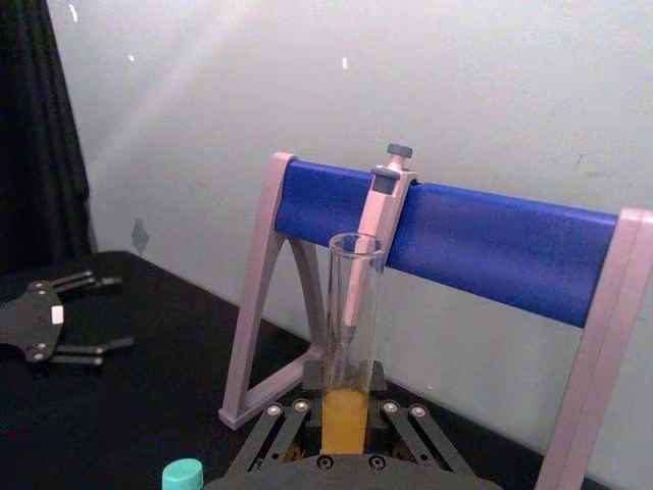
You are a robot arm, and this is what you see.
- the depth at the surface at (215, 351)?
- 0.53 m
- Range to the surface at (256, 444)?
- 0.12 m
- does the surface at (72, 72) sit further than 2 m away from the lens
Write 1 for yes and 0 for no.
- 0
- I'd like the distance from the camera to the surface at (573, 246).
- 0.23 m
- Is the surface at (17, 307) nearer the camera than the surface at (600, 32), or is it the reverse?
- the surface at (600, 32)
- So how far away from us is the surface at (497, 53) in this picture?
- 0.34 m
- Between the surface at (72, 72) and the surface at (497, 53), how far is it?
- 0.82 m
